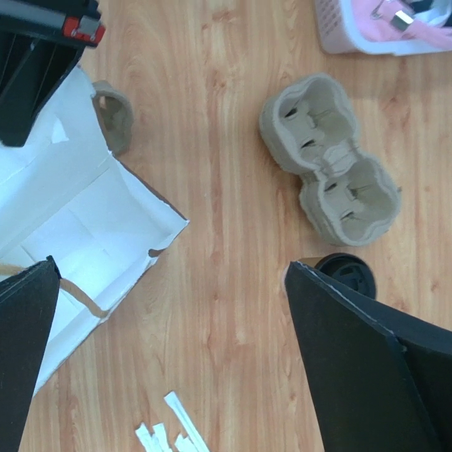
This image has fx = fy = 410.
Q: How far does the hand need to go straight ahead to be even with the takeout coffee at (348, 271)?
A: 170mm
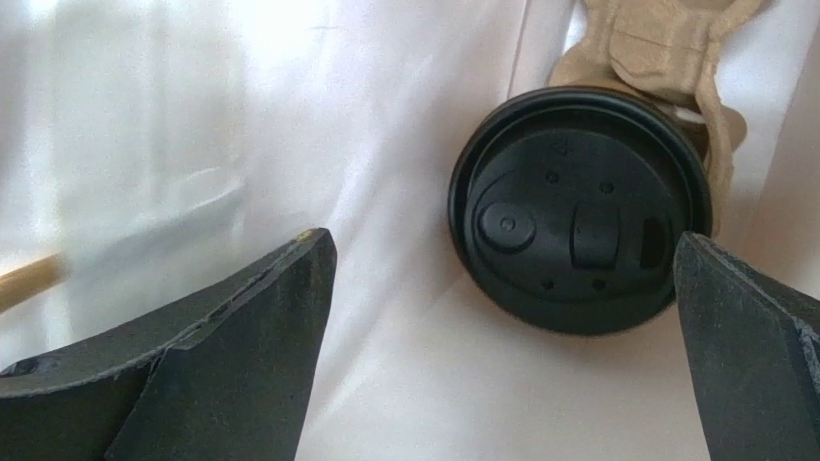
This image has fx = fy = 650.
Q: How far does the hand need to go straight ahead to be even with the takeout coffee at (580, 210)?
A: 41mm
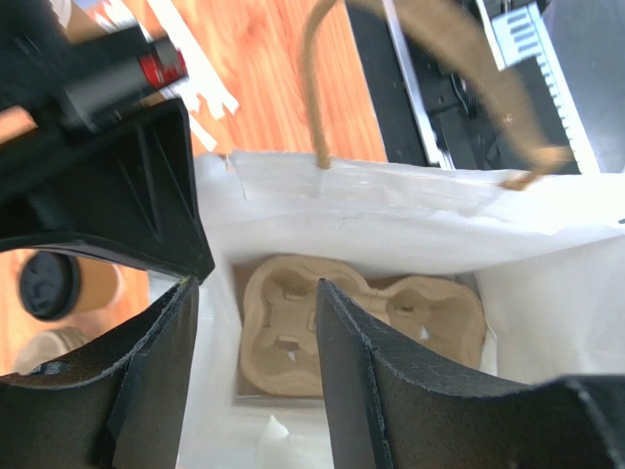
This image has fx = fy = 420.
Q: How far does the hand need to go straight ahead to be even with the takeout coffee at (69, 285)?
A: 174mm
